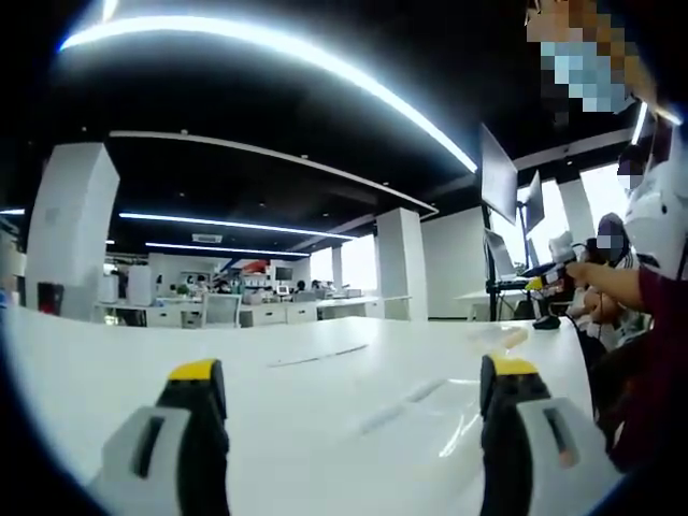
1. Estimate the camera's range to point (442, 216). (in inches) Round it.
~216 in
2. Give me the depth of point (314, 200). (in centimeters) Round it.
~458 cm
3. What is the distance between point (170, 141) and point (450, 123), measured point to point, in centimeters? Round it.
~378 cm
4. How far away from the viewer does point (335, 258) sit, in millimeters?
~6802 mm
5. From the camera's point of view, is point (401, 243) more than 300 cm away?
Yes
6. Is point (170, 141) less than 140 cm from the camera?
No
